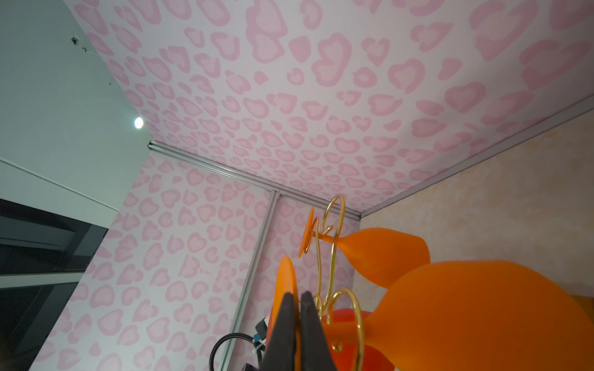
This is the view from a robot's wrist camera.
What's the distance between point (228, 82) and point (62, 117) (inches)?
Approximately 74.3 inches.
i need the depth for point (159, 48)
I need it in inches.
Approximately 18.9 inches.
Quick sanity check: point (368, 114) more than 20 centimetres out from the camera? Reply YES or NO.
YES.
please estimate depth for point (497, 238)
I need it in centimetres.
Approximately 36.5 centimetres.
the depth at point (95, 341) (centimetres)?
Approximately 66.8 centimetres.
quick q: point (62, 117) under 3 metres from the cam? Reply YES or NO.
YES.
